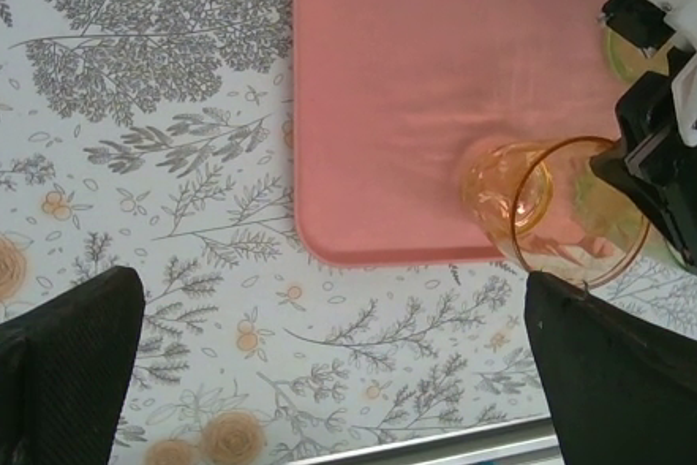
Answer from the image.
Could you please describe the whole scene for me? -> A pink tray lies on a white surface decorated with a pattern of grey plants and orange flowers. An amber-tinted glass is near the corner of the tray, with part of a black and white gripper beside it. Two dark gripper fingers show at the lower left and lower right.
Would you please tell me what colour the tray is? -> The tray is pink.
Compute the distance between the fingertips and the tray at [427, 13]. (Unit: cm) Number only. -> 29.3
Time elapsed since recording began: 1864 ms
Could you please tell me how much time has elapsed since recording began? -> 1864 ms have elapsed since recording began.
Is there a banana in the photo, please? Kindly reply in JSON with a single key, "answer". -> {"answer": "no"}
